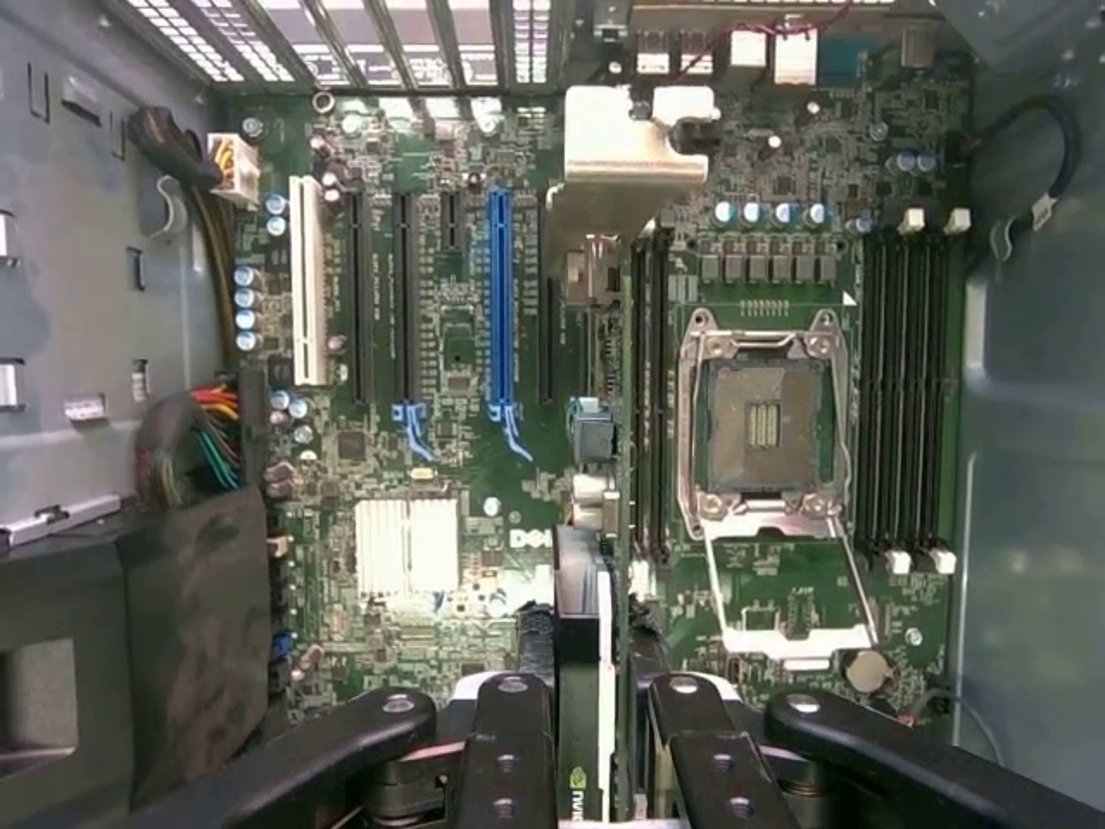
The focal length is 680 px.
> At which pixel can you see the gpu, and how far away, in m? Write 'can't see it' for anything that's not in the picture.
[587, 664], 0.131 m
> Locate the motherboard and estimate the distance from the camera (m). Write 'can't see it' for anything that's not in the picture.
[416, 346], 0.296 m
> I'm wondering whether the silver heatsink is less wide than 0.072 m. True or false? Write 'can't see it' for anything that's not in the picture.
True
> Estimate how far from the lens the CPU socket is. Use m. Write 'can't see it' for anything that's not in the picture.
Around 0.301 m
